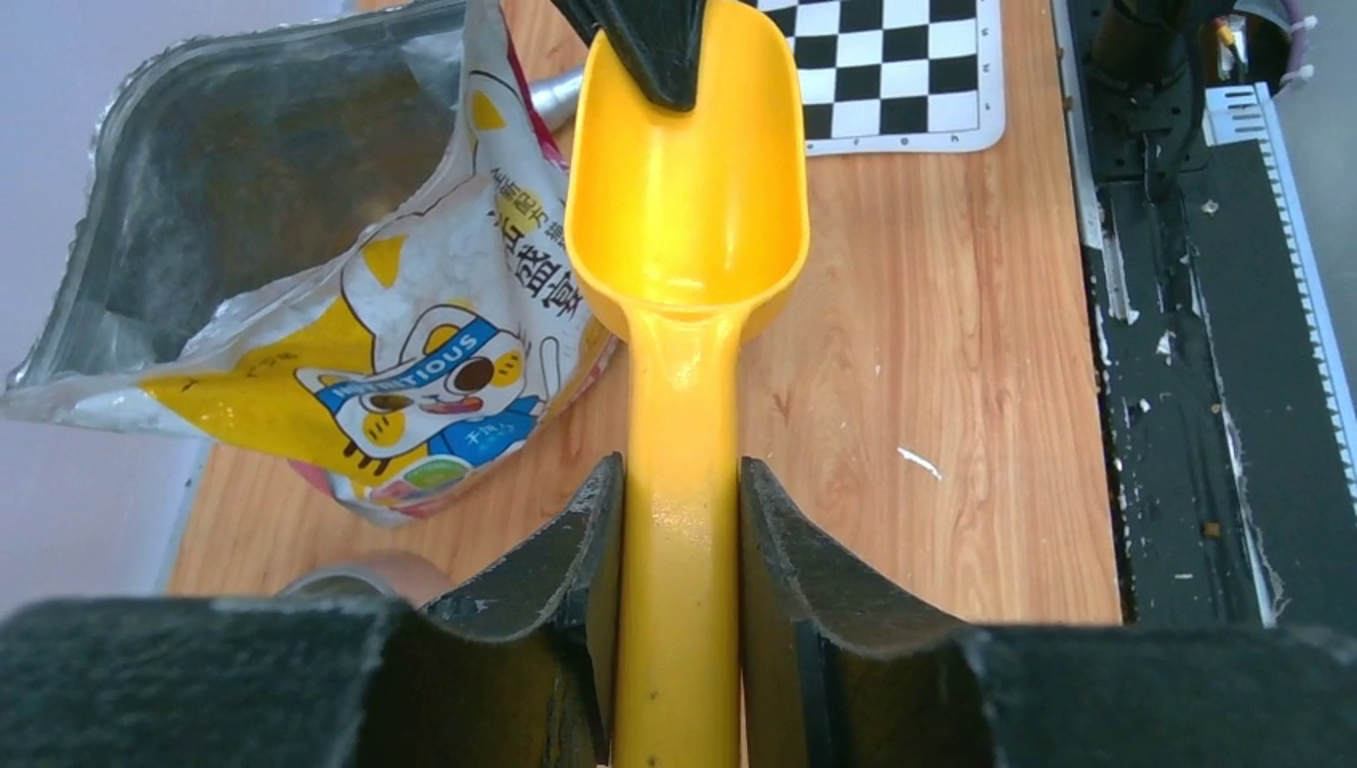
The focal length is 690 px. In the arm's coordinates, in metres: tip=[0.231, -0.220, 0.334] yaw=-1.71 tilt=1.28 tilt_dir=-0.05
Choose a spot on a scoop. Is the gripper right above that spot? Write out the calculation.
Scoop: at (685, 204)
Spot straight below the gripper: (684, 471)
Gap right in the image ≈ -0.003 m
Gap up in the image ≈ 0.077 m
Image right, in the arm's axes = (cos(yaw), sin(yaw)) = (cos(-1.71), sin(-1.71)) = (-0.139, -0.990)
Image up, in the arm's axes = (-sin(yaw), cos(yaw)) = (0.990, -0.139)
Move = gap right * image right + gap up * image up = -0.003 * (-0.139, -0.990) + 0.077 * (0.990, -0.139) = (0.077, -0.008) m
Target = tip + move = (0.231, -0.220) + (0.077, -0.008) = (0.308, -0.228) m
Length of the move = sqrt(0.077^2 + (-0.008)^2) = 0.077 m
Lined up (within 0.02 m)? 0.077 >= 0.02, so no
